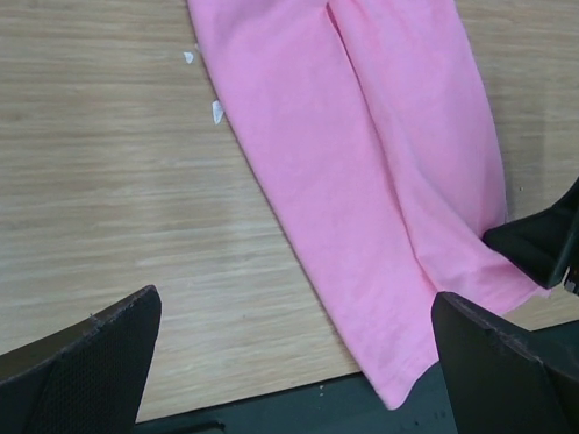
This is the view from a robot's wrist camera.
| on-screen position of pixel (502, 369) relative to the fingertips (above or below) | below |
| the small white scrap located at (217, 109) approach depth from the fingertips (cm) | 20.4 |
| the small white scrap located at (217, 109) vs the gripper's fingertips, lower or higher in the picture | higher |
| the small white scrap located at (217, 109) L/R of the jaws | left |
